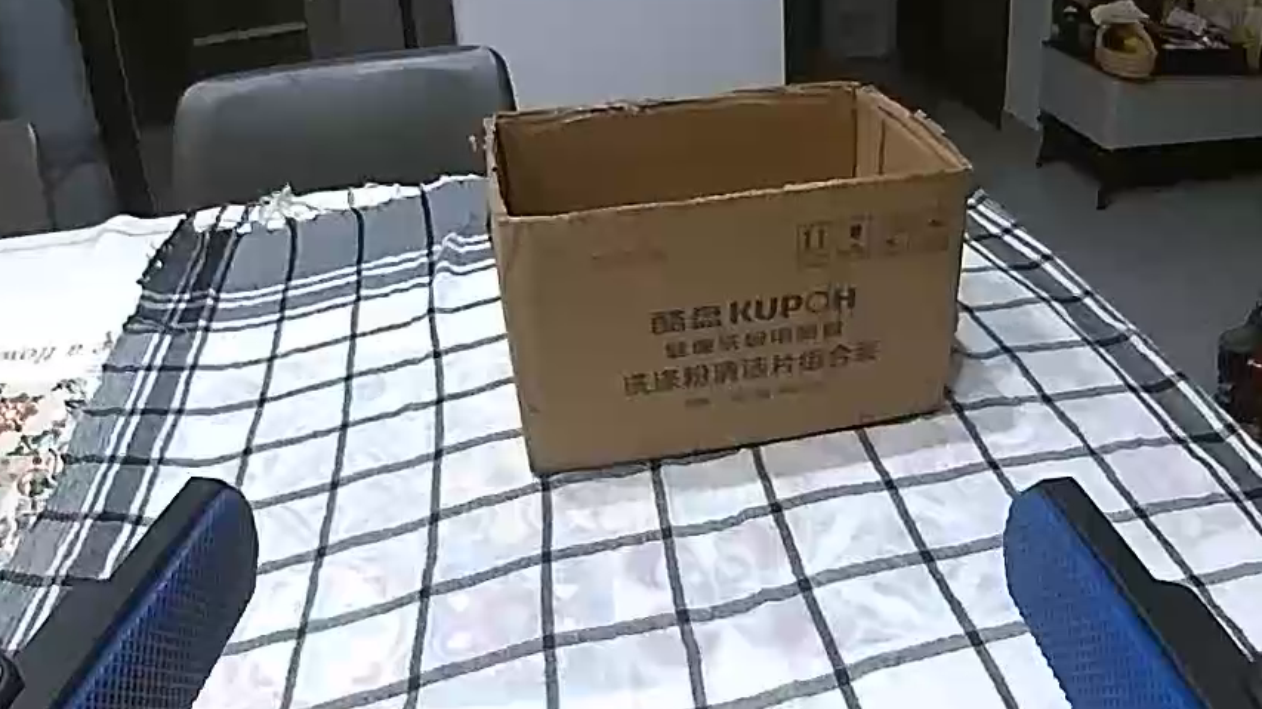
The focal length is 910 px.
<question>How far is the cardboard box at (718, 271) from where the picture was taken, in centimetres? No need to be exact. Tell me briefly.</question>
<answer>42 cm or so.</answer>
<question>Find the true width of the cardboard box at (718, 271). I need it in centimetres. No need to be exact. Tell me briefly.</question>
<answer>I'd say 22 cm.</answer>
